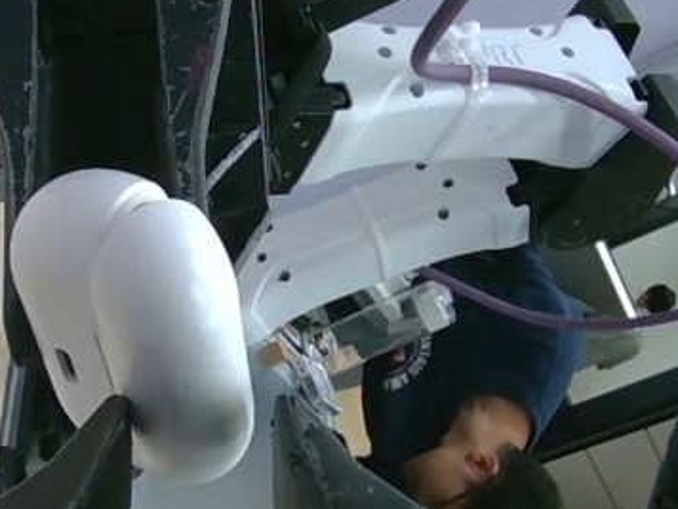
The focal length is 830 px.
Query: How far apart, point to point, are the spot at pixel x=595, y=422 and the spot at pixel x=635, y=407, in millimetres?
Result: 215
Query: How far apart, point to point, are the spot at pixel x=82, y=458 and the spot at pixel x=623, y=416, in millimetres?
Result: 4849
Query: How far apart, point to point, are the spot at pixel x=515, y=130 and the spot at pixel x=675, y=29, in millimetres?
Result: 497
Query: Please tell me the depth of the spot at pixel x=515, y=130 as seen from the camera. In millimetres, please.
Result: 426
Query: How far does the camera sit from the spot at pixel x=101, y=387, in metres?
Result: 0.141
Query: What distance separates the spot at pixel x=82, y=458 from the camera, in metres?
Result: 0.106
